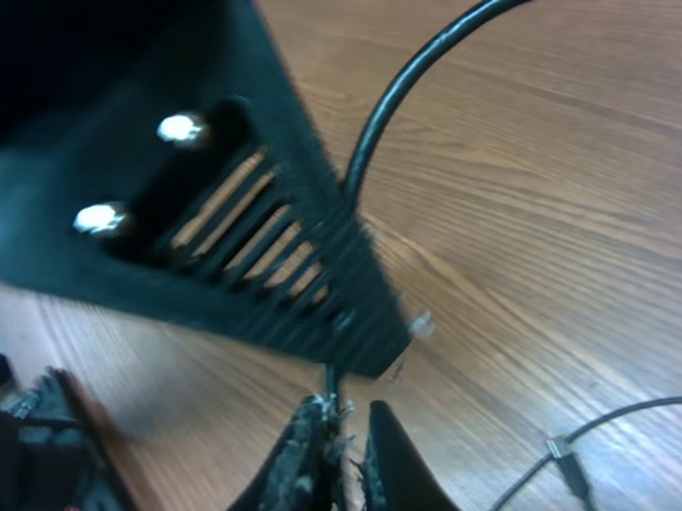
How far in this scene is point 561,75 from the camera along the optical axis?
0.47m

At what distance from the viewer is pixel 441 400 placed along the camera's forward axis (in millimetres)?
380

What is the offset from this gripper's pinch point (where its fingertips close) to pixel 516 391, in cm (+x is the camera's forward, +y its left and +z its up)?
(26.4, -13.6, -7.2)

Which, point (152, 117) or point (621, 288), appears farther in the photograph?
point (621, 288)

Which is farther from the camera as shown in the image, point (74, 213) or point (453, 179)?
point (453, 179)

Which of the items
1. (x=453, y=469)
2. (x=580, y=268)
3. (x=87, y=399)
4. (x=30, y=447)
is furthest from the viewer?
(x=87, y=399)

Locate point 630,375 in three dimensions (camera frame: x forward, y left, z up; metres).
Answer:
(0.331, -0.213, -0.088)

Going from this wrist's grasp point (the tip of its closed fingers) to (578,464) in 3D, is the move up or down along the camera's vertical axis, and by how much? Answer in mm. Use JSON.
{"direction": "down", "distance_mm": 114}

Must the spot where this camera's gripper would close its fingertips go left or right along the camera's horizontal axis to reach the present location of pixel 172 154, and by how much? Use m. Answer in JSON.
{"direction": "left", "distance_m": 0.033}

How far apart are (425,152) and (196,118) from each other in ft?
1.44

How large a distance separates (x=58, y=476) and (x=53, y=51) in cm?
47.6

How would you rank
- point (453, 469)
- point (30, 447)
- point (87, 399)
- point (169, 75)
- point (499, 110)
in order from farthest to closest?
point (87, 399), point (499, 110), point (30, 447), point (453, 469), point (169, 75)

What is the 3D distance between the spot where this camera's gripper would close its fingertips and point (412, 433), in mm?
309

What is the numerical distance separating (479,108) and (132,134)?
472 mm

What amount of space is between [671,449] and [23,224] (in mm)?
382

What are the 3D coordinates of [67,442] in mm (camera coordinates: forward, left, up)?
(469, 275, -188)

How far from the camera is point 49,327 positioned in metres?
0.63

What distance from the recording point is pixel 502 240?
0.42m

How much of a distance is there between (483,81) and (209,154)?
49.0cm

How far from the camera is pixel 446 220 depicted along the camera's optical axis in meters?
0.45

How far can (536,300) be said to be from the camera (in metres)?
0.38

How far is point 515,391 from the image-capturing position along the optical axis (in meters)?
0.36

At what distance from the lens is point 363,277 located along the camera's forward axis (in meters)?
0.10

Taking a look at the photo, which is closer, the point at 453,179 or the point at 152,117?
the point at 152,117

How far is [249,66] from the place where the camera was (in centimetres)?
8.1

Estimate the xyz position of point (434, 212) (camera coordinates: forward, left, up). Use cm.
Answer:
(45.9, -9.4, 4.3)

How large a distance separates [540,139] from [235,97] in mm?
431
